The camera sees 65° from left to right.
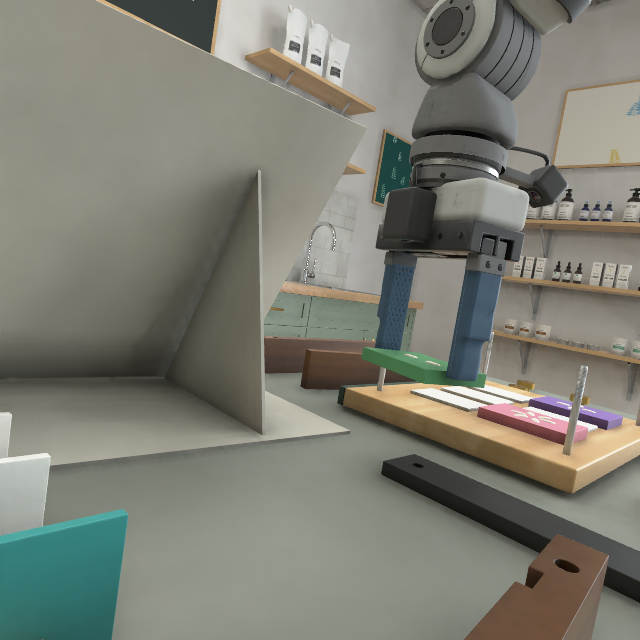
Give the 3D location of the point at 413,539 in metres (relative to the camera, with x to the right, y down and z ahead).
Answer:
(0.049, 0.115, 0.265)

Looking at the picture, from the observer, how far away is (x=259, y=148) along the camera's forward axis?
15.84 inches

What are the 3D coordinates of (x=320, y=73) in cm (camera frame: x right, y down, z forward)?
(0.3, -129.0, 263.7)

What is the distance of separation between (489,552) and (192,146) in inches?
12.96

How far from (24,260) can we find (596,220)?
3.026 meters

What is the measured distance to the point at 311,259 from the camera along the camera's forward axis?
3037mm

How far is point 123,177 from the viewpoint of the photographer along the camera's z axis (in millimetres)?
363

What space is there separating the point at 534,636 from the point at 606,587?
15.4 centimetres

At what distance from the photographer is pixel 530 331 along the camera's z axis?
3.020m

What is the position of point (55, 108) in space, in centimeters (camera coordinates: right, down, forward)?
(-16.5, -13.2, 31.4)

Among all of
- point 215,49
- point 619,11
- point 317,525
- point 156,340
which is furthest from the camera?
point 619,11

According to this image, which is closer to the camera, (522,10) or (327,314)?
(522,10)

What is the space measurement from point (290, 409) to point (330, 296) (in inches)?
73.09

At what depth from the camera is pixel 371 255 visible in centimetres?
343.5

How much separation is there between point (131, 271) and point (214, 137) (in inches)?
5.11

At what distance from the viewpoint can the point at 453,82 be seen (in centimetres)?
34.7

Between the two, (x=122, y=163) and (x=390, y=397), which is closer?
(x=122, y=163)

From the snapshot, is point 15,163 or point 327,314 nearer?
point 15,163

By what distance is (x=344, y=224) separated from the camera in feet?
10.454

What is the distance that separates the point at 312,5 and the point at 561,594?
314.4 cm

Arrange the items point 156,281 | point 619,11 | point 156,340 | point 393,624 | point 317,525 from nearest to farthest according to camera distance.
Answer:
point 393,624 → point 317,525 → point 156,281 → point 156,340 → point 619,11

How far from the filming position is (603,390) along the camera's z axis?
287.5 centimetres

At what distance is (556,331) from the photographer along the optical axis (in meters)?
3.072
